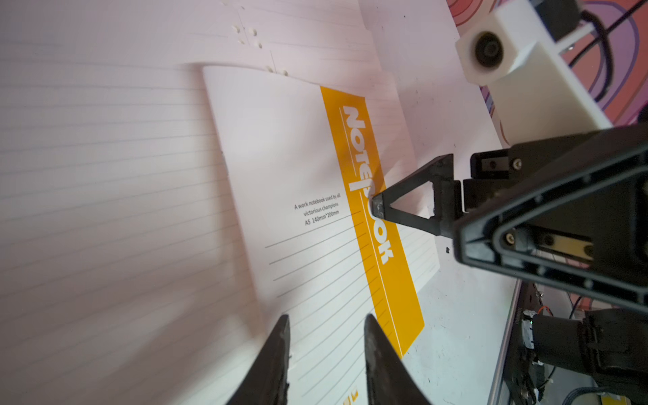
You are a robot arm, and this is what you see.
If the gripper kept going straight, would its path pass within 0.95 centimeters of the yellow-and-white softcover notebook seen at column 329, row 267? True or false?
false
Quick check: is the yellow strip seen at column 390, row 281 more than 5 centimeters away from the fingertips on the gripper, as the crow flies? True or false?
true
